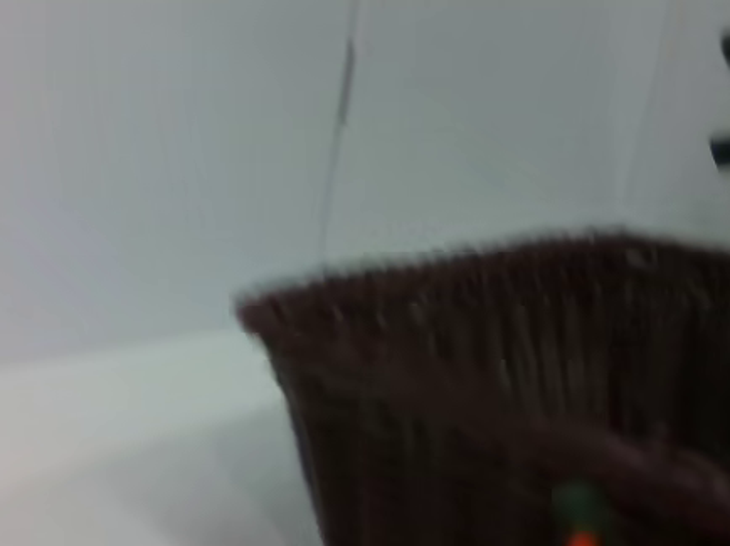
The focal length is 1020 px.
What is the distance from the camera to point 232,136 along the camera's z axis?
2.062ft

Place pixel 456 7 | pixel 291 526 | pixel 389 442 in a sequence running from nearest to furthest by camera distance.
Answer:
pixel 389 442 → pixel 291 526 → pixel 456 7

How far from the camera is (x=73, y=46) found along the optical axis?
541 mm

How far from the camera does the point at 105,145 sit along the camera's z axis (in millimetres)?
573

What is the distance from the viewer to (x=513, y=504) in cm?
30.0

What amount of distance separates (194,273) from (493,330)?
0.751 ft

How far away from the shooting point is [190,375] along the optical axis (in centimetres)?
61.8

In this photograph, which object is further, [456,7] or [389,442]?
[456,7]

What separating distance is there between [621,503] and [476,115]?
52.3 cm

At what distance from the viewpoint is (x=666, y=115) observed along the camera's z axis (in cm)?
92.7

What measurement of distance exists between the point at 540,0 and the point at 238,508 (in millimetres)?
462

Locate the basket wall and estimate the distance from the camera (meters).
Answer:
(555, 432), 0.281 meters

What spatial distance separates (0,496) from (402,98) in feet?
1.264

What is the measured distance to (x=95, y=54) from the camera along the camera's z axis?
0.551 metres

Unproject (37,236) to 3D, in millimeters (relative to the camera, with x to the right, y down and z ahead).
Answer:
(-182, -21, 565)

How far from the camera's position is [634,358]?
0.576 meters

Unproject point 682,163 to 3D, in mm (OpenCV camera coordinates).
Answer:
(293, -101, 970)
